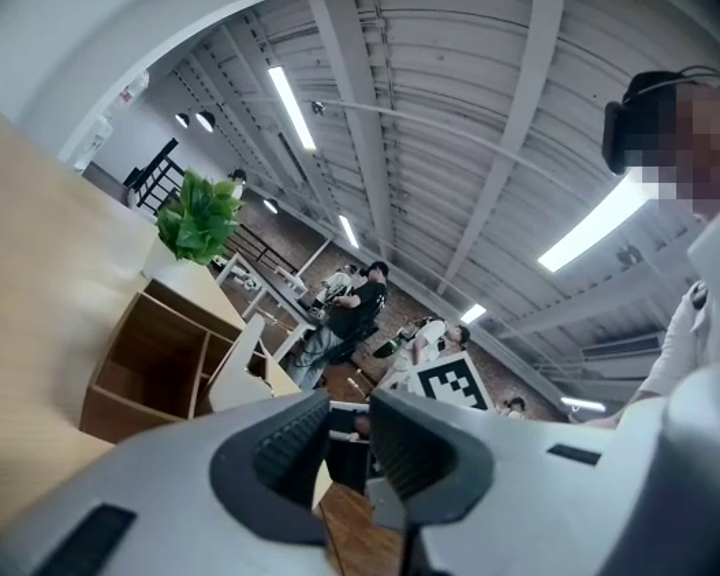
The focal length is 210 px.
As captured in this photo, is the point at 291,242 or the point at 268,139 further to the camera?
the point at 291,242

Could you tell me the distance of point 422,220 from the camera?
3245mm

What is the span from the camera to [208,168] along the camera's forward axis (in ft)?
13.591

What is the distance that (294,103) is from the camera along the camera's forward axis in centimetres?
175.4

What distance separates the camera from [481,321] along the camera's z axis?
4.288 metres

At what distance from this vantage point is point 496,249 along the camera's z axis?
254.9 centimetres

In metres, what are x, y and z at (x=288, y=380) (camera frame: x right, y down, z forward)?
(-0.192, 0.252, 0.515)

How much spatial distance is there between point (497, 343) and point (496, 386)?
103.4cm

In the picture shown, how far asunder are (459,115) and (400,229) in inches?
103.57

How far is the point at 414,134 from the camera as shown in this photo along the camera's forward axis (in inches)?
75.63

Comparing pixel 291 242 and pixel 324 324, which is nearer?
pixel 324 324

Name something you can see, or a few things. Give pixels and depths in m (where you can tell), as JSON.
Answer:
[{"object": "box", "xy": [142, 365]}, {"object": "green plant", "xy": [198, 214], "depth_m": 0.387}]

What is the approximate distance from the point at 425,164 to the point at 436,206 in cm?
69.0

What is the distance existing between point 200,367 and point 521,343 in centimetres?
517.3

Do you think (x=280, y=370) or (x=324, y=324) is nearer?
(x=280, y=370)

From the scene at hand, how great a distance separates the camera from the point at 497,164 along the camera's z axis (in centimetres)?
135.0

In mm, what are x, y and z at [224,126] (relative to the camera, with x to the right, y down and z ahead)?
(-3325, -4052, 3768)

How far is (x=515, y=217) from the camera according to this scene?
1.912 meters
